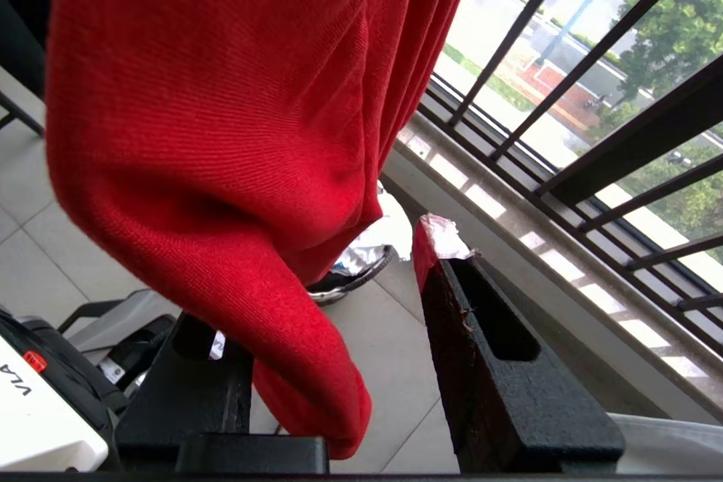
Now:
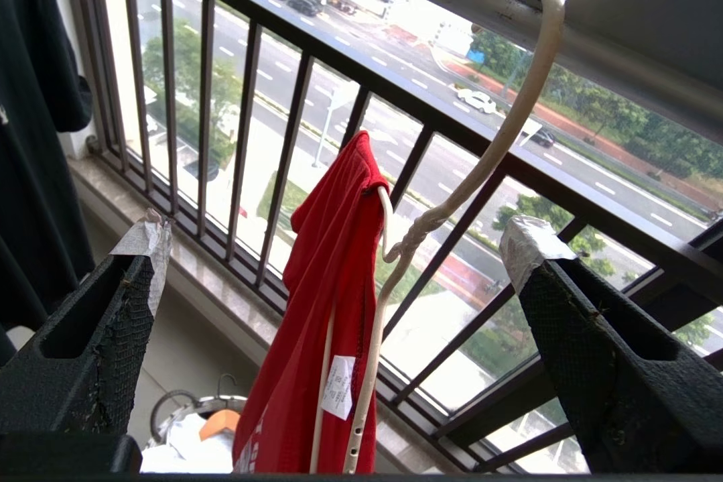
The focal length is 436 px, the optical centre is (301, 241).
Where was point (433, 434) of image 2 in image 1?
[536, 191]
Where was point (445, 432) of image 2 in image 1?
[549, 188]
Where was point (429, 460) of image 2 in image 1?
[527, 219]
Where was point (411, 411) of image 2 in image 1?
[511, 167]
